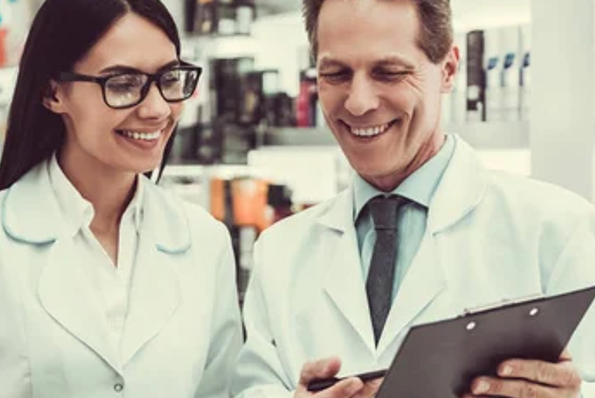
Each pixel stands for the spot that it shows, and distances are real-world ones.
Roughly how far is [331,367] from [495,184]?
54cm

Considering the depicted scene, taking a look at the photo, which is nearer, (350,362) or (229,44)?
(350,362)

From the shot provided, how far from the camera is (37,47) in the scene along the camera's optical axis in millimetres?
2324

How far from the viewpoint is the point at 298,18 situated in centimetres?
433

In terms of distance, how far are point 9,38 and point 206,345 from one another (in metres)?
4.30

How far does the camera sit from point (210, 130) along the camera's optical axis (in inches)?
169

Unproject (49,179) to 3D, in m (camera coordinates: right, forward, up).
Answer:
(-0.49, 2.37, 0.04)

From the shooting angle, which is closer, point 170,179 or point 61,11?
point 61,11

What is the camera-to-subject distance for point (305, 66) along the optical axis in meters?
4.06

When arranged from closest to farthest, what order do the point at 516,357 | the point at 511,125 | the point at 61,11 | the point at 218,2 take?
the point at 516,357 → the point at 61,11 → the point at 511,125 → the point at 218,2

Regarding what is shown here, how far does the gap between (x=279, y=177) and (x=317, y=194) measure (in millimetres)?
172

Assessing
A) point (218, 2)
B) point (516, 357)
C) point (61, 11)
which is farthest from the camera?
point (218, 2)

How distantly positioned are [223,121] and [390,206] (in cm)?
231

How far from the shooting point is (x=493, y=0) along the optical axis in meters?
3.75

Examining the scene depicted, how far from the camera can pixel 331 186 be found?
178 inches

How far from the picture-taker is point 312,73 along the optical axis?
3949mm

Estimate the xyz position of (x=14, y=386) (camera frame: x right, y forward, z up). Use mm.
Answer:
(-527, 2205, -350)

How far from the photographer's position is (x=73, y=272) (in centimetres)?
226

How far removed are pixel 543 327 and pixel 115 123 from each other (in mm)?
1014

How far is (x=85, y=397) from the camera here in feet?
7.26

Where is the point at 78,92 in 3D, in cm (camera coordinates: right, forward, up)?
(-42, 227, 20)

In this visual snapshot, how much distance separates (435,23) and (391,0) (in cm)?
9

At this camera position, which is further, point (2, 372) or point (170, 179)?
point (170, 179)
